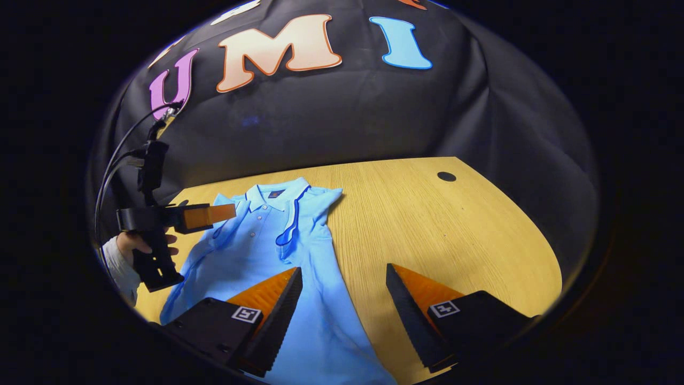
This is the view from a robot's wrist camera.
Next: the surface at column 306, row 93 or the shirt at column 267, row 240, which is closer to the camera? the shirt at column 267, row 240
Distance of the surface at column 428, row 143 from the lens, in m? 0.510 m
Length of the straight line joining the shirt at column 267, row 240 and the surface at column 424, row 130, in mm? 560 mm
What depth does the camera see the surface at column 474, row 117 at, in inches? 17.6 in
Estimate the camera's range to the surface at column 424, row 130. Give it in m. 0.473 m
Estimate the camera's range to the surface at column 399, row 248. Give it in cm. 24.1 cm
